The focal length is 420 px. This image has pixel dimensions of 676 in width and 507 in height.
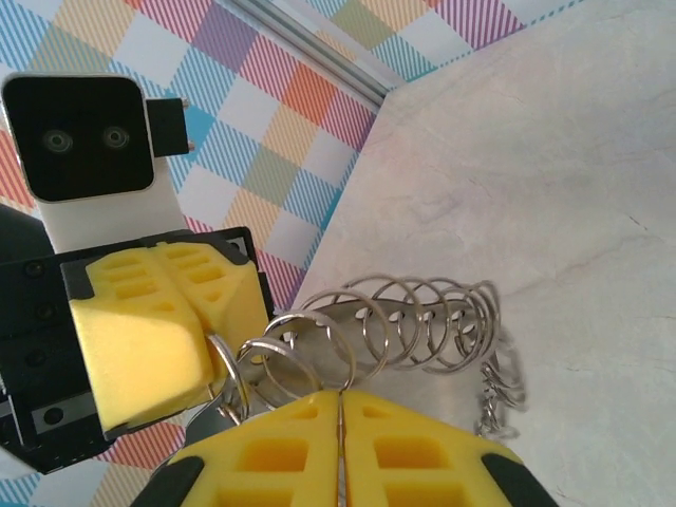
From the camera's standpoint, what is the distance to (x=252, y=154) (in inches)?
29.53

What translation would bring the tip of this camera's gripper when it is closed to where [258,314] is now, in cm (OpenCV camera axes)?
(-2.3, -1.8, 2.4)

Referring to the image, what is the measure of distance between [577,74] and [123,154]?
42.0 centimetres

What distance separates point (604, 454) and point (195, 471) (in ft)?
0.919

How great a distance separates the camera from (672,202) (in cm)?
27.8

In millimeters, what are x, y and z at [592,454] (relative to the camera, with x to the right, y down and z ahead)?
(161, 124, 256)

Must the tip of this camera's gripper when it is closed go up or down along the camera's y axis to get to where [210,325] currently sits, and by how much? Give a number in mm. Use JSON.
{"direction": "up", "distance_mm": 19}

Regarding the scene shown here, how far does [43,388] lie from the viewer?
14.6 centimetres

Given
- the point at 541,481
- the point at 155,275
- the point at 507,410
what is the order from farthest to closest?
the point at 507,410
the point at 541,481
the point at 155,275

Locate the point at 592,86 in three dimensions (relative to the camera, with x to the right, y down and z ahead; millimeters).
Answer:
(239, -156, 378)

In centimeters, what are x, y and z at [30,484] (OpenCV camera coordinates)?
(-47.9, 36.3, 65.2)

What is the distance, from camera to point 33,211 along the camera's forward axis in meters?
0.618

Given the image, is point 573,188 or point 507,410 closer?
point 507,410

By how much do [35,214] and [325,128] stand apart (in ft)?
1.667

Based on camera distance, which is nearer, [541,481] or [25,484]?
[541,481]

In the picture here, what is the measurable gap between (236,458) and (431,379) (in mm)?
356

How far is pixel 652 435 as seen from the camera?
23.5cm

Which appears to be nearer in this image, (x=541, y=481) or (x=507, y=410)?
(x=541, y=481)

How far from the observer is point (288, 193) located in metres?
0.786

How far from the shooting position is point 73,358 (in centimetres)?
15.1

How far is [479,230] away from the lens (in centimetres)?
42.3

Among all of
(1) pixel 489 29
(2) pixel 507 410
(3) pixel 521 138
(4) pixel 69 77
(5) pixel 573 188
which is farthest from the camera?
(1) pixel 489 29

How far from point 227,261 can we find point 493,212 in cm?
35.0

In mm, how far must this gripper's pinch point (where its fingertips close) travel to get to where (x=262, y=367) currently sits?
30

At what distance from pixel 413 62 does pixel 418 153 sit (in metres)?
0.208

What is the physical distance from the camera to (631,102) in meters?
0.337

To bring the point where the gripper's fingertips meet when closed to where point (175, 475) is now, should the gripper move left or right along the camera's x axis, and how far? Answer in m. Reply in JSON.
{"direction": "left", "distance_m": 0.024}
